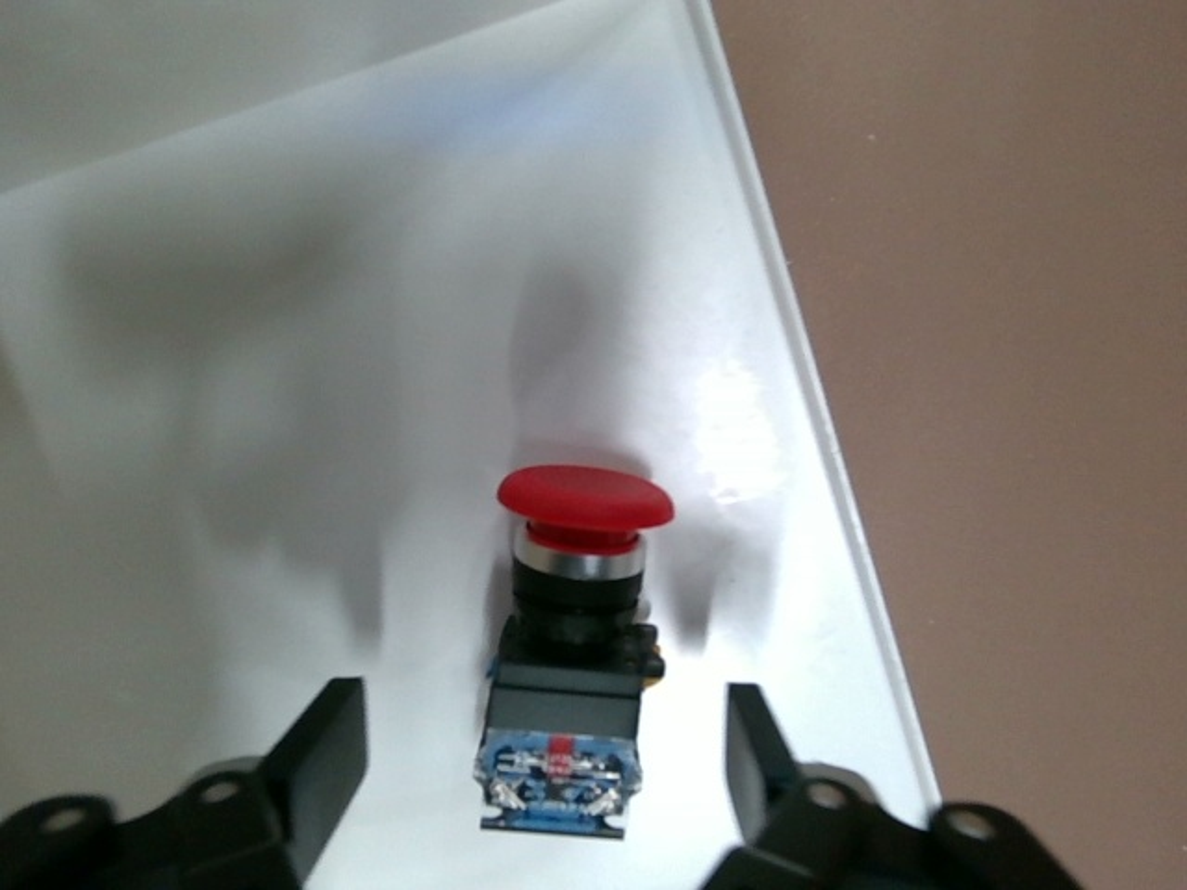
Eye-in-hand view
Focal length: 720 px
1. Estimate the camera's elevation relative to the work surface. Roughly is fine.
0.20 m
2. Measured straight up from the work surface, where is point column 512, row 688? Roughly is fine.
0.03 m
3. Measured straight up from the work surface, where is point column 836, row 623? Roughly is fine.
0.00 m
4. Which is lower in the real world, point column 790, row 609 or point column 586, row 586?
point column 790, row 609
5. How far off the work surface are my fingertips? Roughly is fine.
0.04 m
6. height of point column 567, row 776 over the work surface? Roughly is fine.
0.03 m
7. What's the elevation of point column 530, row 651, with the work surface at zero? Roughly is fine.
0.02 m
